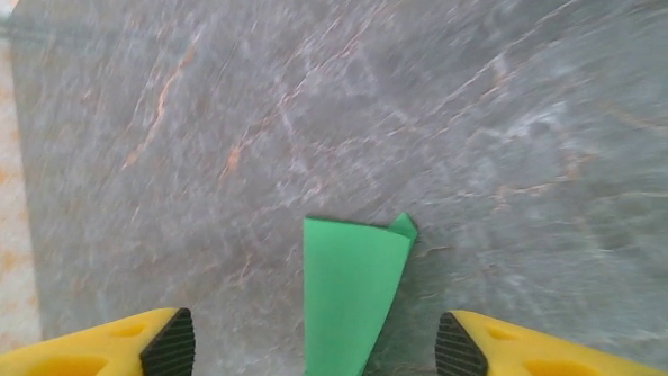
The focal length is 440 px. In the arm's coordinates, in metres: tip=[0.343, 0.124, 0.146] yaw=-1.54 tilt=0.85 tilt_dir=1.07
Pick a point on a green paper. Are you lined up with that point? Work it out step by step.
Green paper: pixel (355, 261)
Going straight down, the gripper lands at: (530, 232)
Offset right in the picture ~ -0.093 m
Offset up in the picture ~ -0.031 m
Picture right, in the arm's axes = (cos(yaw), sin(yaw)) = (cos(-1.54), sin(-1.54)) = (0.031, -1.000)
Picture up, in the arm's axes = (-sin(yaw), cos(yaw)) = (1.000, 0.031)
Move = offset right * picture right + offset up * picture up = -0.093 * (0.031, -1.000) + (-0.031) * (1.000, 0.031) = (-0.034, 0.092) m
Goal = tip + move = (0.343, 0.124) + (-0.034, 0.092) = (0.309, 0.216) m
Distance to move = sqrt((-0.034)**2 + 0.092**2) = 0.098 m
Lined up (within 0.02 m)? 0.098 >= 0.02, so no
